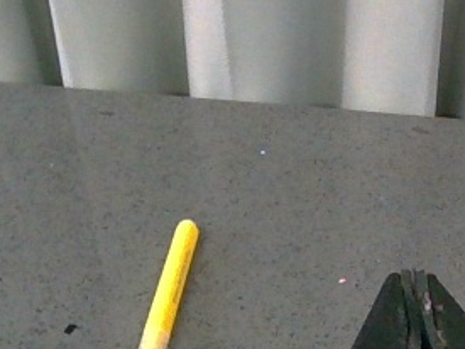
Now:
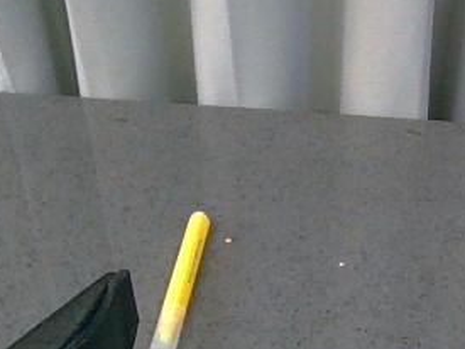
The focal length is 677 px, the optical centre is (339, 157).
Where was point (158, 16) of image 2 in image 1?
[146, 2]
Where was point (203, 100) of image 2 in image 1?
[195, 92]
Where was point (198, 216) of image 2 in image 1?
[186, 224]
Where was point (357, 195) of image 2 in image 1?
[359, 202]
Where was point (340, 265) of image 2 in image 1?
[340, 281]
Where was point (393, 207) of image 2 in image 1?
[397, 215]
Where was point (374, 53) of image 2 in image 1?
[379, 46]
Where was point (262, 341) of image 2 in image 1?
out of view
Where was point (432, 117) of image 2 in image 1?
[439, 114]
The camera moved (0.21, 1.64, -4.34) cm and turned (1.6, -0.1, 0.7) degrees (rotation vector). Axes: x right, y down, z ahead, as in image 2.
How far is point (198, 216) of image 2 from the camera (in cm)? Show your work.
Match in image 1: (186, 224)
Lens distortion: small
With the camera's turn undone = (186, 224) rotated by (-1.6, 0.1, -0.7) degrees = (188, 245)
Parallax in y = 245 − 216 = 29 px
Pixels from centre = 245 − 157 = 88 px
Depth = (focal length × move down − pixels from centre × move ahead) ÷ parallax = (677 × 1.64 − 88 × (-4.34)) ÷ 29 = (1110.28 − (-381.92)) ÷ 29 = 1492.2 ÷ 29 = 51.5 cm
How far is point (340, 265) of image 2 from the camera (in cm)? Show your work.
Match in image 1: (340, 281)
Lens distortion: small
With the camera's turn undone = (340, 281) rotated by (-1.6, 0.1, -0.7) degrees = (343, 301)
Parallax in y = 301 − 265 = 36 px
Pixels from centre = 301 − 157 = 144 px
Depth = (focal length × move down − pixels from centre × move ahead) ÷ parallax = (677 × 1.64 − 144 × (-4.34)) ÷ 36 = (1110.28 − (-624.96)) ÷ 36 = 1735.24 ÷ 36 = 48.2 cm
